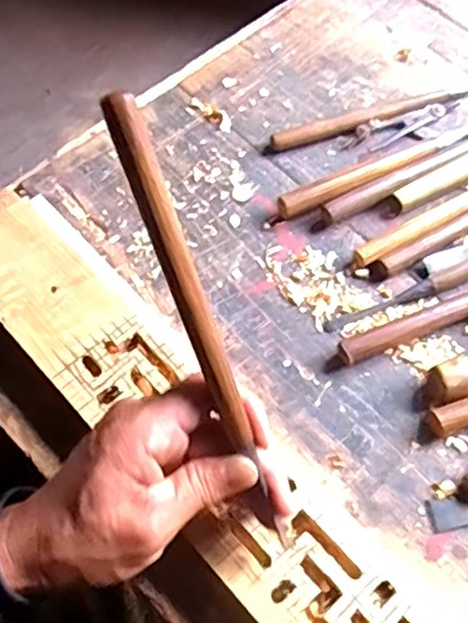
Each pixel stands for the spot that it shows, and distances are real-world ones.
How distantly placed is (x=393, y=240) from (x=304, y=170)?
109 millimetres

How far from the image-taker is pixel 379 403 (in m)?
0.44

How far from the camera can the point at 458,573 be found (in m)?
0.38

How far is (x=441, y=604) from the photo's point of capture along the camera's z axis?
0.37m

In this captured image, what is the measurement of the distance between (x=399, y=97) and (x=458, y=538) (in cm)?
38.7

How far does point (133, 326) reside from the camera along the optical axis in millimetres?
438

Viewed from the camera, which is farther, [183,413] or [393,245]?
[393,245]

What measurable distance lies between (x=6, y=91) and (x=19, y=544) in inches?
44.70

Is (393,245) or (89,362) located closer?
(89,362)

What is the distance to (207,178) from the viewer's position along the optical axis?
542 millimetres

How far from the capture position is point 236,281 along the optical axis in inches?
19.32

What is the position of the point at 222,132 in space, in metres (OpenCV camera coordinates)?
(-0.009, -0.157, 0.565)

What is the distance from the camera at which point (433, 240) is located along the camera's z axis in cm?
49.4

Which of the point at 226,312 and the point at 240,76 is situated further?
the point at 240,76

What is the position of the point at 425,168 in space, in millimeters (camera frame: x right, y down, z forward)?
(160, -119, 525)

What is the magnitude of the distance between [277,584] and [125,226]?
0.30 metres

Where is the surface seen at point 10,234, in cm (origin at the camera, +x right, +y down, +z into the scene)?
(-16.0, -5.5, 47.4)

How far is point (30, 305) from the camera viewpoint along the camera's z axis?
0.45 meters

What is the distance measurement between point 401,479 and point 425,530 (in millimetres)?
35

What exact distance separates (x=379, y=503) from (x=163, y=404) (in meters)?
0.18

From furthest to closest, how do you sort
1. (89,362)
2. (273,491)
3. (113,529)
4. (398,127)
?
(398,127) > (89,362) > (273,491) > (113,529)

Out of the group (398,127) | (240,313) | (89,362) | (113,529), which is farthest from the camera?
(398,127)

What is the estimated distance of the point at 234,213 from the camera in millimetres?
522
